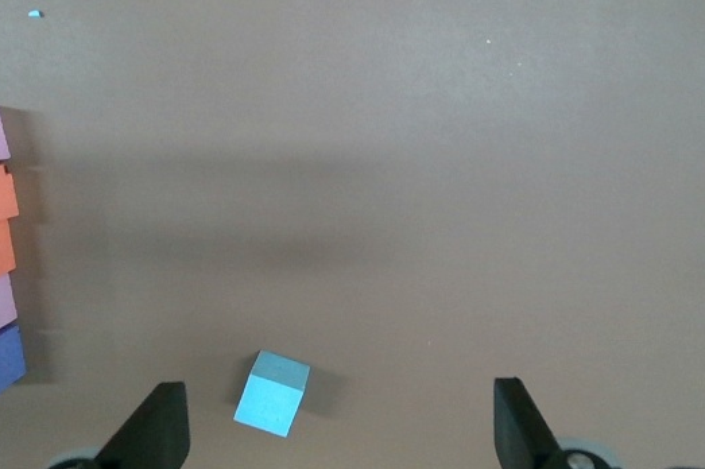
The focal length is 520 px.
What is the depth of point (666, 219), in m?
0.582
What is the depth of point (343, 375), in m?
0.616
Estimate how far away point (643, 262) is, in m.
0.591
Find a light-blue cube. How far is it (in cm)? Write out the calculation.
Position in the image: (275, 386)
Endpoints: (260, 429), (284, 358)
Size in the image = sqrt((284 - 260)**2 + (429 - 358)**2) = 75 px
Real size ~ 7.9 cm
Distance = focal length * real size / size in the image = 520 * 7.9 / 75 = 54.8 cm
